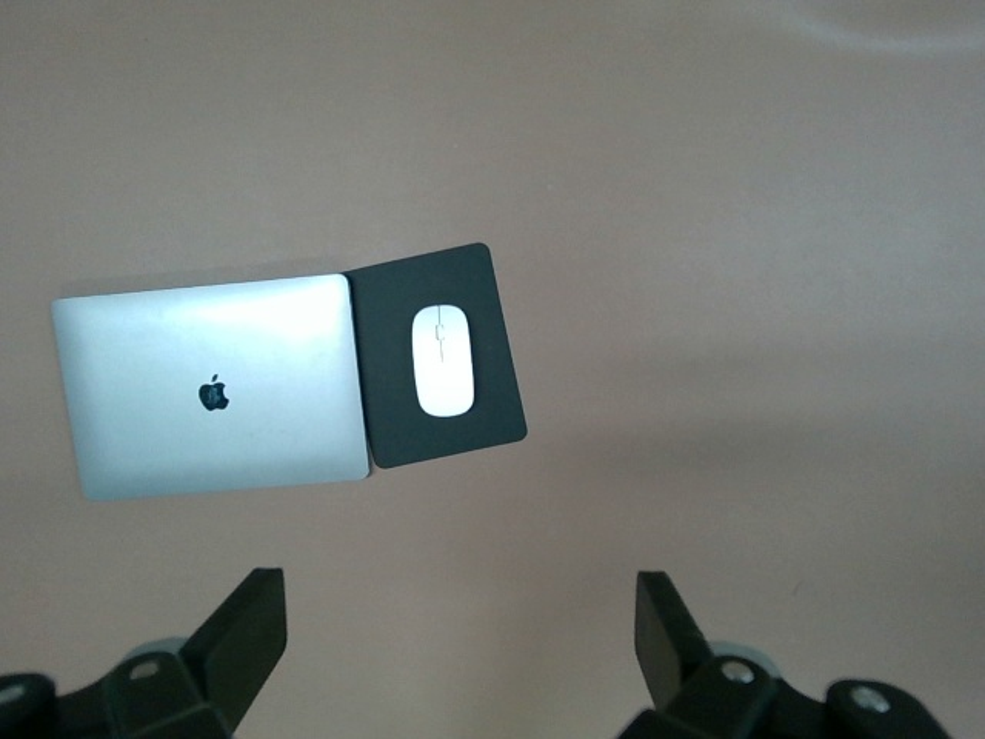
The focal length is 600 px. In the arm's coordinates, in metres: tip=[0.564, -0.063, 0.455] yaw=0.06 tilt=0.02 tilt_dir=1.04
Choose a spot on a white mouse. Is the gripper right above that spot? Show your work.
White mouse: at (439, 334)
Where the gripper would land: (483, 404)
Error right in the picture: about -0.043 m
Error up in the picture: about 0.074 m
Picture right, in the arm's axes = (cos(yaw), sin(yaw)) = (cos(0.06), sin(0.06)) = (0.998, 0.060)
Picture up, in the arm's axes = (-sin(yaw), cos(yaw)) = (-0.060, 0.998)
Move = error right * picture right + error up * picture up = -0.043 * (0.998, 0.060) + 0.074 * (-0.060, 0.998) = (-0.047, 0.071) m
Goal = tip + move = (0.564, -0.063) + (-0.047, 0.071) = (0.517, 0.008) m
Distance to move = sqrt((-0.047)^2 + 0.071^2) = 0.085 m
Lined up (within 0.02 m)? 0.085 >= 0.02, so no
